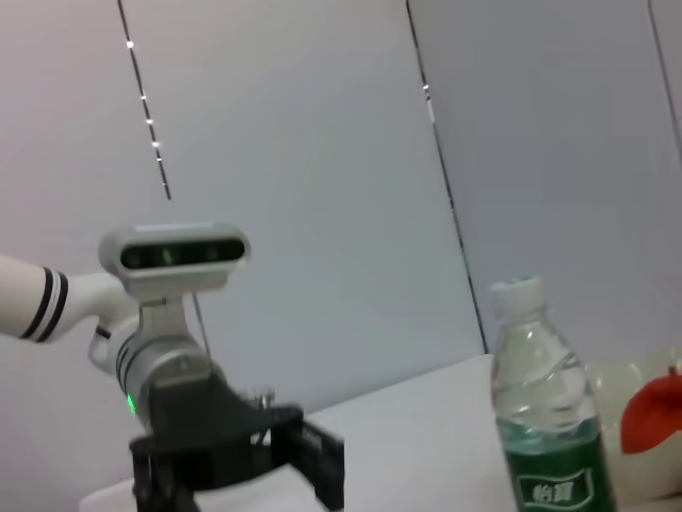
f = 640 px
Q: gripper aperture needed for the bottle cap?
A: 0.030 m.
